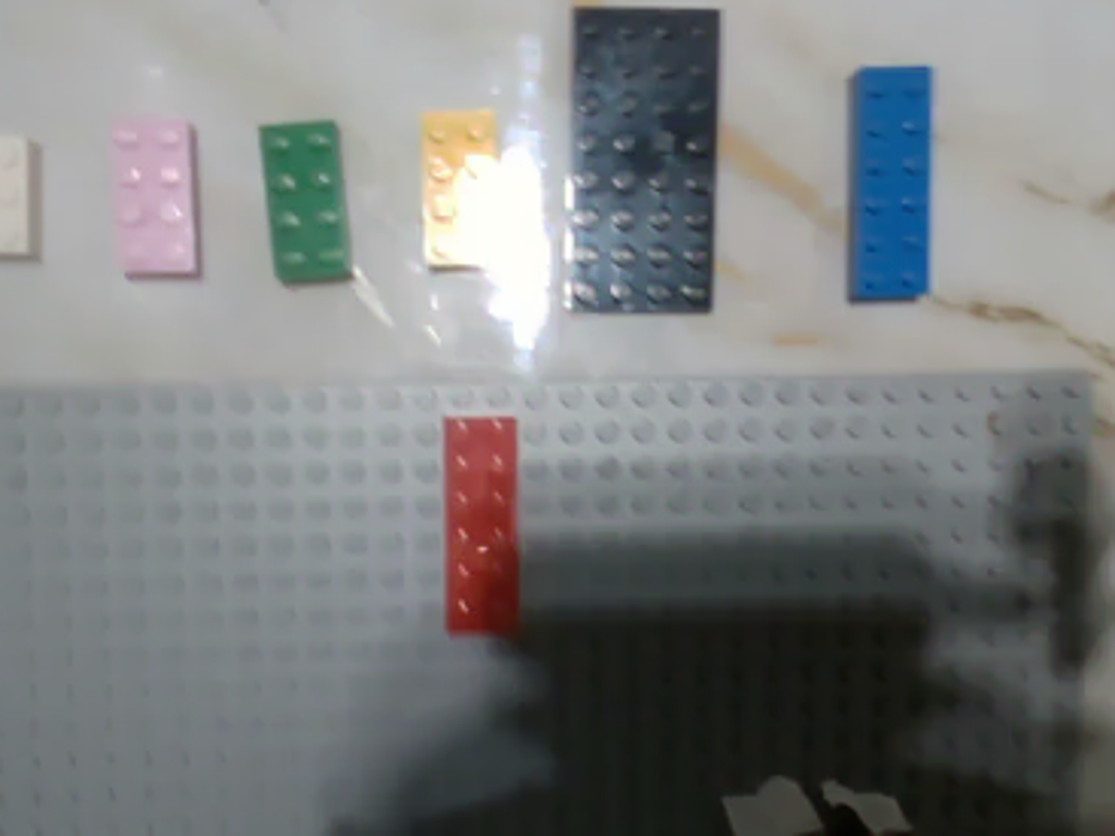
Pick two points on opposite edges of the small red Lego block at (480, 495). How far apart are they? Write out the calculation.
True size ≈ 5.0 cm
Opposite edges: (479, 417), (484, 633)
Size in pixels = √((484 - 479)² + (633 - 417)²) = 216 px
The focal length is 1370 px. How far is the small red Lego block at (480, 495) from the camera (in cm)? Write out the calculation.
Distance from the camera = focal length · true size / size in pixels = 1370 · 5.0 / 216 = 31.7 cm
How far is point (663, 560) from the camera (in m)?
0.319
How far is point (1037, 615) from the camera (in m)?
0.322
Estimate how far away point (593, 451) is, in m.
0.316
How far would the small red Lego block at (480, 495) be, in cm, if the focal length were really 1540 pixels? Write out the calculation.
Distance from the camera = focal length · true size / size in pixels = 1540 · 5.0 / 216 = 35.6 cm
